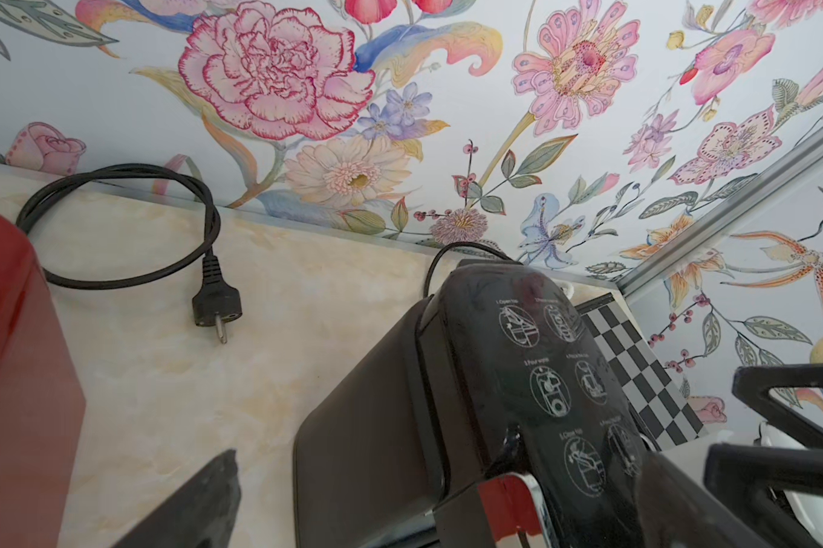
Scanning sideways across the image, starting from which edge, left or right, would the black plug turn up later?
right

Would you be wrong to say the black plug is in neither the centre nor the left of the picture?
yes

